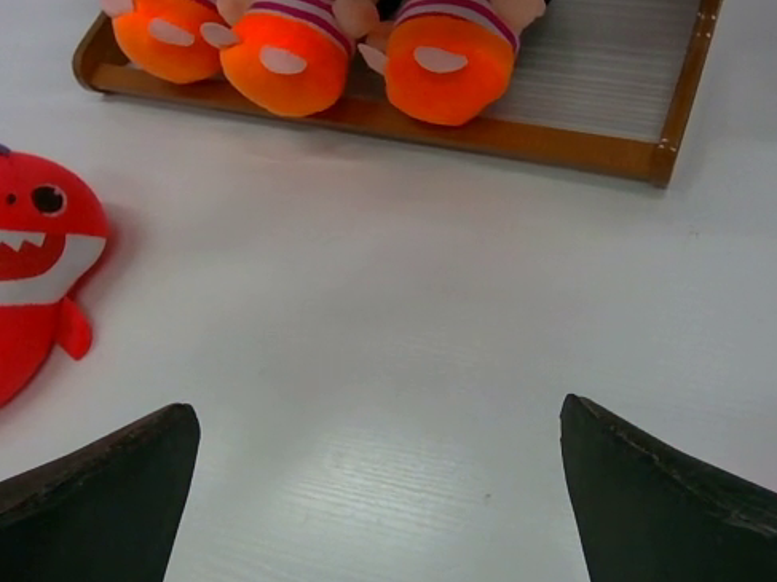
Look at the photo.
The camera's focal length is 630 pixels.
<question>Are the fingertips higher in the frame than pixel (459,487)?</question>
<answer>Yes</answer>
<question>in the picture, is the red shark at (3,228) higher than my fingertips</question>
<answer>Yes</answer>
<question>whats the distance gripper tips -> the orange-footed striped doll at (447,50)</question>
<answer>Roughly 27.1 cm</answer>
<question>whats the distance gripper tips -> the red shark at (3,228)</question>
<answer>Roughly 37.9 cm</answer>
